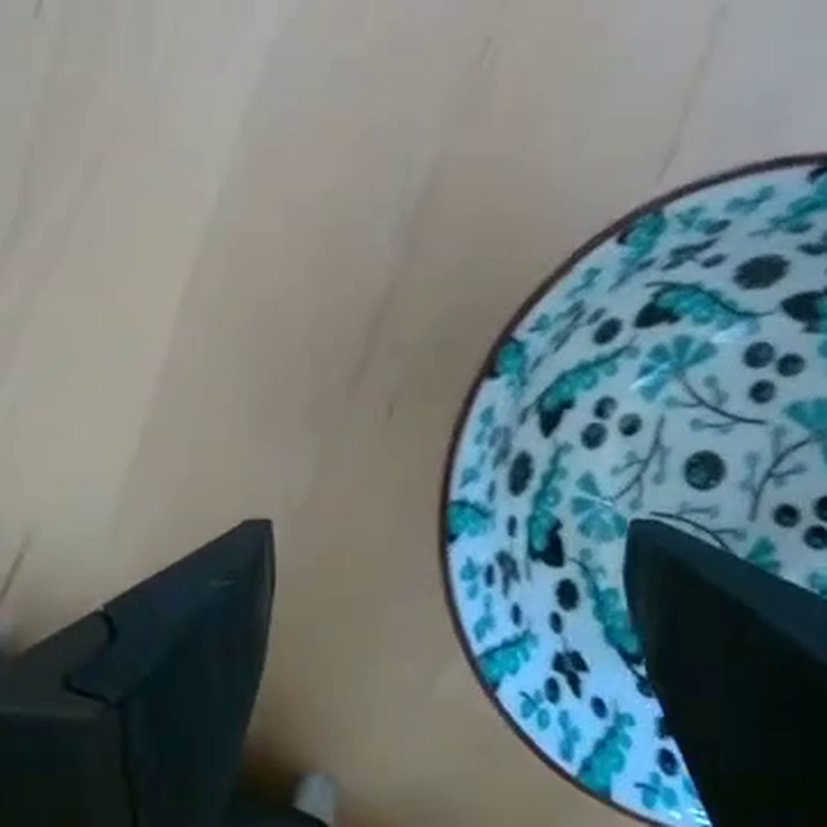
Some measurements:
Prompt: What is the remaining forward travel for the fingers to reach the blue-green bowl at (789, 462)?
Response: 2.9 inches

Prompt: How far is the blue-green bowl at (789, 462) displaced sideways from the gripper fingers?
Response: right 3.8 inches

